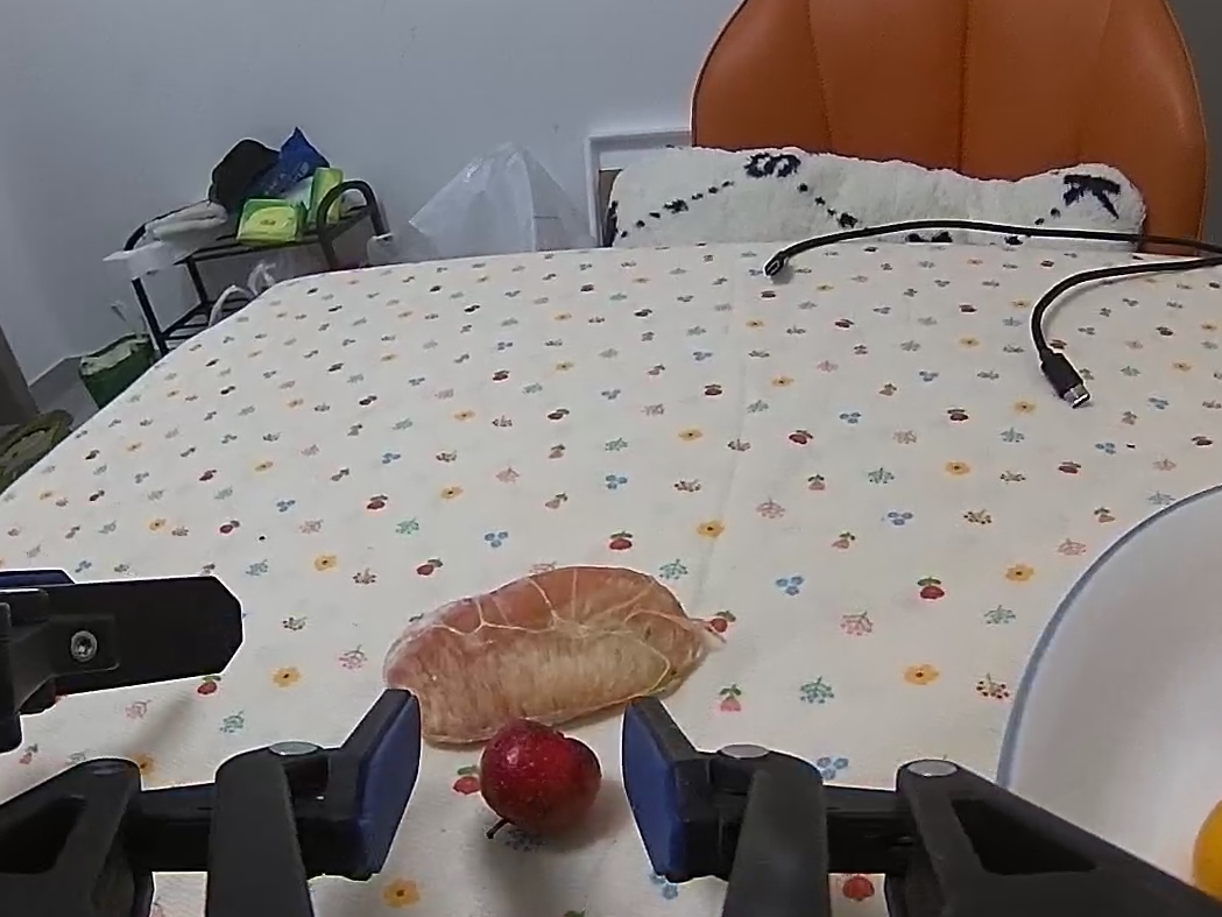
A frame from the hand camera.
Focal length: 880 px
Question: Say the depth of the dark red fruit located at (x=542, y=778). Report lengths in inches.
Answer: 6.6

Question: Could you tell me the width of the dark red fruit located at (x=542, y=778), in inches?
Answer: 1.0

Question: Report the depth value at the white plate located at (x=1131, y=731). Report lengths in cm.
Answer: 13.6

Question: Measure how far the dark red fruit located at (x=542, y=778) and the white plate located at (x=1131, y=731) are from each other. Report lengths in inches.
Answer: 4.7

